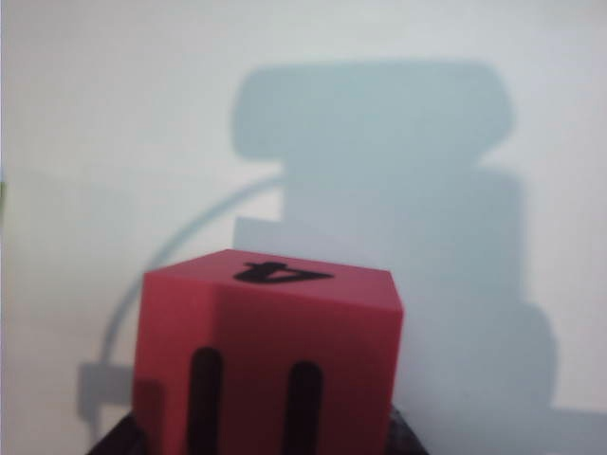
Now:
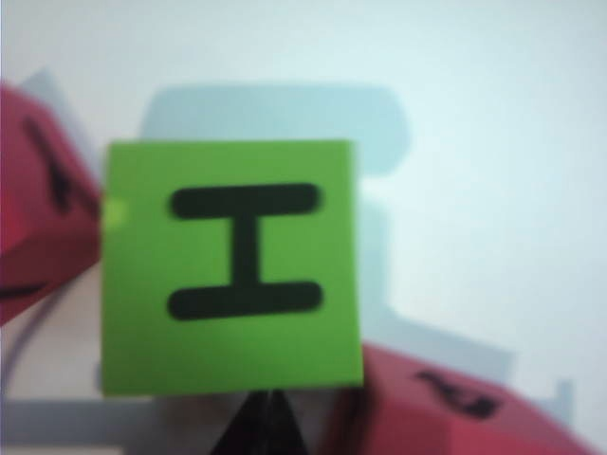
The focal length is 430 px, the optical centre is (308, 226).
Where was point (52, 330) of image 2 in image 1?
out of view
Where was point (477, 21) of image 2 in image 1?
out of view
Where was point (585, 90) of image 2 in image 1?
out of view
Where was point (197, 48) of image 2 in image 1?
out of view
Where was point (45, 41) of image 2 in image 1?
out of view
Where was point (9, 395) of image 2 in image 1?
out of view
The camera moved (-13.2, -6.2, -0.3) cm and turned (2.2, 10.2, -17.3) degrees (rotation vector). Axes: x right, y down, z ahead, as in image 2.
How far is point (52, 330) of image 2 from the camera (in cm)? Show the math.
Same point in image 1: out of view, so can't triangulate
Depth by eye ≈ 13.5 cm
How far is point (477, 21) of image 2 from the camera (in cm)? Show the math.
Same point in image 1: out of view, so can't triangulate
Depth by eye ≈ 14.0 cm
